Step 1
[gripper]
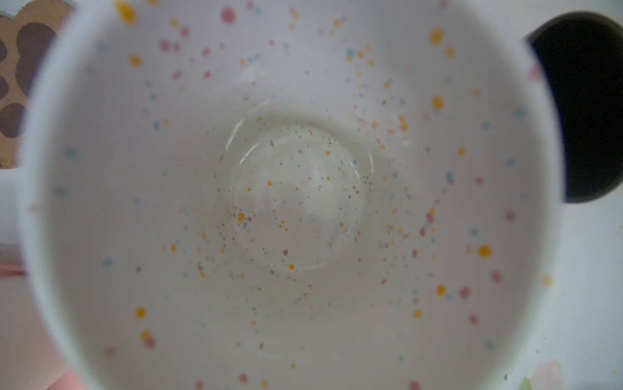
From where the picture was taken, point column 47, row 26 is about 162 millimetres away.
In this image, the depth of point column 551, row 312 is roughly 225 millimetres.
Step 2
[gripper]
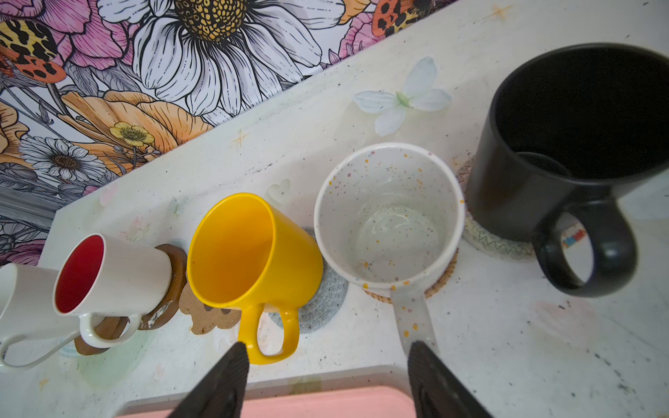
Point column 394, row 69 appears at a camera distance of 310 millimetres.
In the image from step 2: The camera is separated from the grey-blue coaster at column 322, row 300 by 237 millimetres.
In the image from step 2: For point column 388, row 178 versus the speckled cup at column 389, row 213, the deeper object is the speckled cup at column 389, row 213.
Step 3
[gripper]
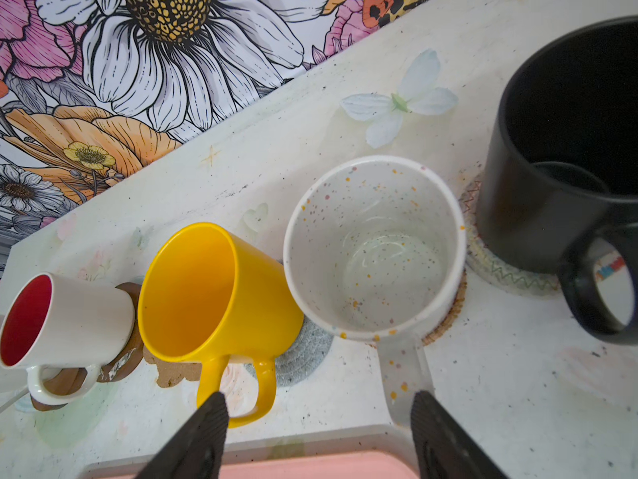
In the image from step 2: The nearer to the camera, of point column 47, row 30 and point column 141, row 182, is point column 47, row 30.
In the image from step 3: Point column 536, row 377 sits 163 millimetres from the camera.
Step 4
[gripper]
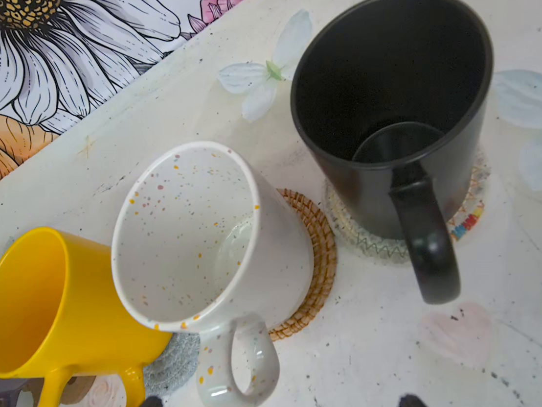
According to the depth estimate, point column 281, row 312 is 184 millimetres from the camera.
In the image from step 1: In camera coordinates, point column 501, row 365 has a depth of 61 millimetres.
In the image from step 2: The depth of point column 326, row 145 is 310 millimetres.
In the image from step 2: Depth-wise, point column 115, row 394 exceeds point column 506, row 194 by 156 millimetres.
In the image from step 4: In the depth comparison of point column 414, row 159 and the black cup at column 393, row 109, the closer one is point column 414, row 159.
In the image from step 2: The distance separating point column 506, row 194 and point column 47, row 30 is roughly 528 millimetres.
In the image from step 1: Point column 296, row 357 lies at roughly 71 millimetres from the camera.
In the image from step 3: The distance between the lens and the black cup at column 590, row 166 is 173 millimetres.
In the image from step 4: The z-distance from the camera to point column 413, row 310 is 192 millimetres.
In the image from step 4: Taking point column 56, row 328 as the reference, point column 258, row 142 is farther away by 122 millimetres.
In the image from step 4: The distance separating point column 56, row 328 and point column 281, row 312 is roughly 119 millimetres.
